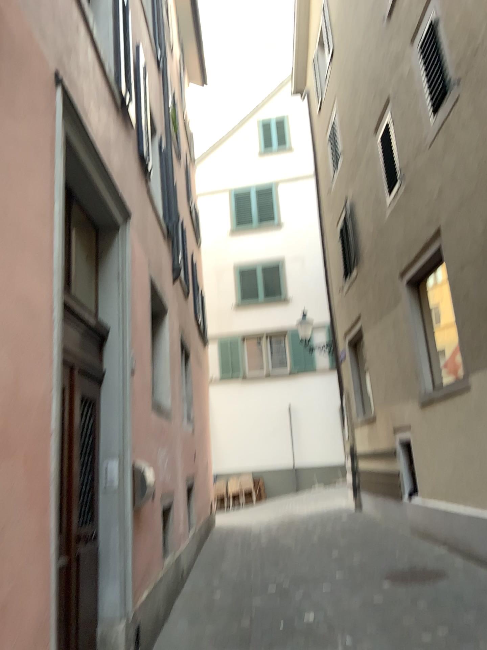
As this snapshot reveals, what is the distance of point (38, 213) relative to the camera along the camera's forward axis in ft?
8.17

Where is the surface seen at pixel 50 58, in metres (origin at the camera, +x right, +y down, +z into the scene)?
(-1.01, -1.37, 2.83)

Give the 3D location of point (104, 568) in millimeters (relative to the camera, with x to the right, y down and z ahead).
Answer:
(-898, 1568, 3479)

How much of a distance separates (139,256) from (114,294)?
740 mm

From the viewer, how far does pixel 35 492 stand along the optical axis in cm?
221

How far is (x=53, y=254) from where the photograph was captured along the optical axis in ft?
8.59

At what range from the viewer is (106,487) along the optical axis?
3.66 m

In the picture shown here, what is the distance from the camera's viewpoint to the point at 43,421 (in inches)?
91.6

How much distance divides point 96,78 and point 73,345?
1.92 meters

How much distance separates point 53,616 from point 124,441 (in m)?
1.67

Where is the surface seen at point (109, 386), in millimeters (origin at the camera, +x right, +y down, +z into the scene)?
(-977, 452, 3928)

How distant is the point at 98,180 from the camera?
3.72m

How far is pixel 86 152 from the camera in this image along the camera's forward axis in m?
3.45

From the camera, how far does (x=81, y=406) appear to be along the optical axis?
139 inches

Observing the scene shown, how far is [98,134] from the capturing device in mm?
3707
